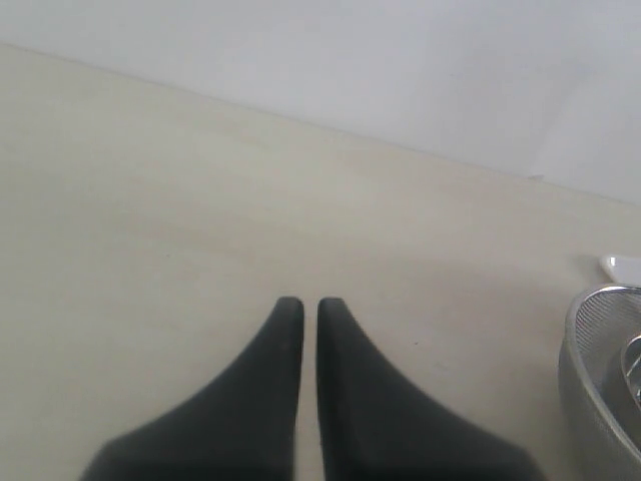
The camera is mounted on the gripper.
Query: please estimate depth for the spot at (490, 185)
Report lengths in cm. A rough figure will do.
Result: Roughly 66 cm.
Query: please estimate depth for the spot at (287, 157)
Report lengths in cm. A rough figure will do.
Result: Roughly 58 cm.
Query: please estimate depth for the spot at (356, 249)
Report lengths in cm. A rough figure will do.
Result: Roughly 46 cm.
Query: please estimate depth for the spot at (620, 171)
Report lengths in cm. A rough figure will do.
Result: Roughly 72 cm.
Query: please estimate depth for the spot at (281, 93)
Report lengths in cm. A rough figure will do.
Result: Roughly 66 cm.
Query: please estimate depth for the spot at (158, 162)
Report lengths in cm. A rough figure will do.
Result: Roughly 50 cm.
